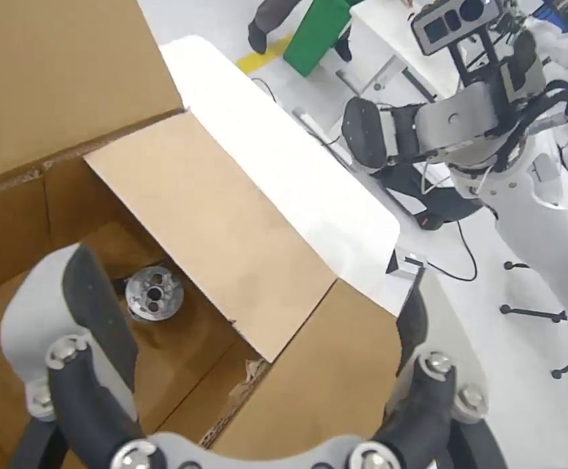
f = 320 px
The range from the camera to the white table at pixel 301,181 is 0.623m.
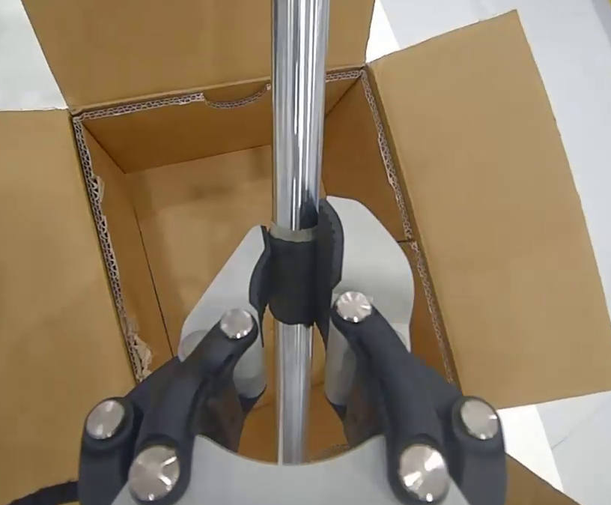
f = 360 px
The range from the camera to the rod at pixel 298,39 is 0.100m.
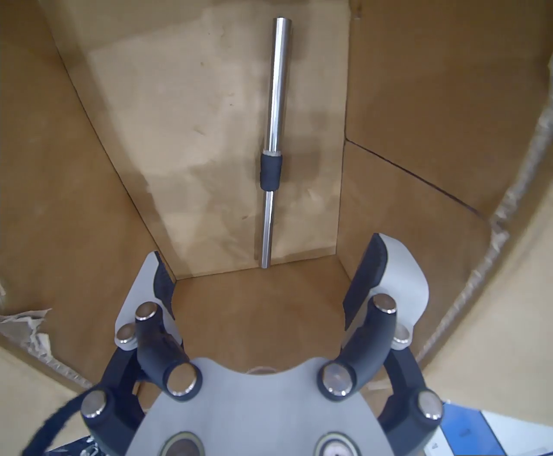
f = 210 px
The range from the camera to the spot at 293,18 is 0.145m.
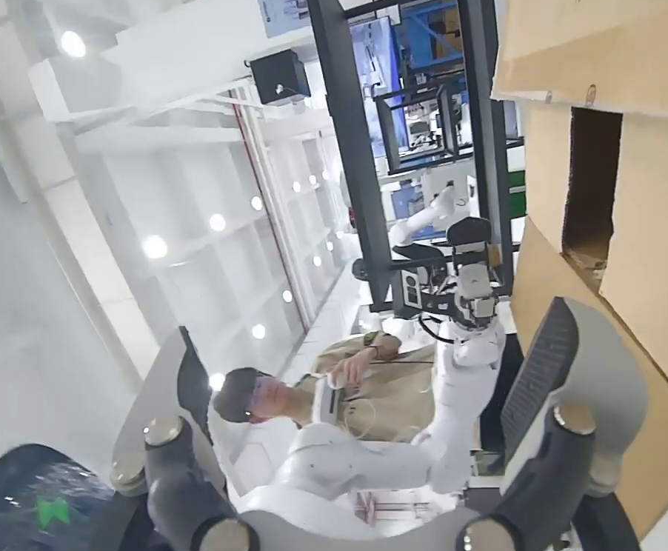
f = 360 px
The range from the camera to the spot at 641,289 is 0.145m.
